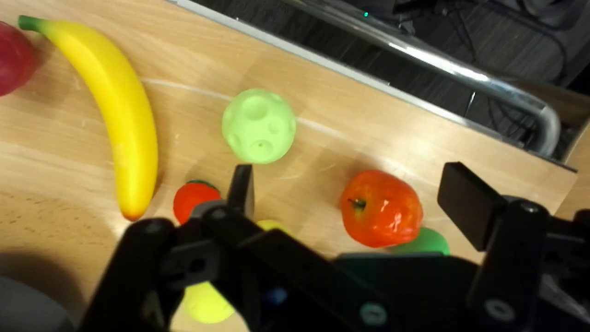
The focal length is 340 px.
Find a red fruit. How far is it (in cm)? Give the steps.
Position in the image: (381, 220)
Opposite edges: (342, 215), (419, 200)
Size in the image = √((419 − 342)² + (215 − 200)²) = 78 px
True size ≈ 7.7 cm
Depth = focal length × true size / size in the image = 340 × 7.7 / 78 = 33.6 cm
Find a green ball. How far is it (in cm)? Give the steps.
Position in the image: (259, 122)
Opposite edges: (232, 100), (285, 153)
Size in the image = √((285 − 232)² + (153 − 100)²) = 75 px
True size ≈ 6.6 cm
Depth = focal length × true size / size in the image = 340 × 6.6 / 75 = 29.9 cm
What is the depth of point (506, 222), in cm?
9.9
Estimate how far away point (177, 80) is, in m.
0.306
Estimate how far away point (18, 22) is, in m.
0.270
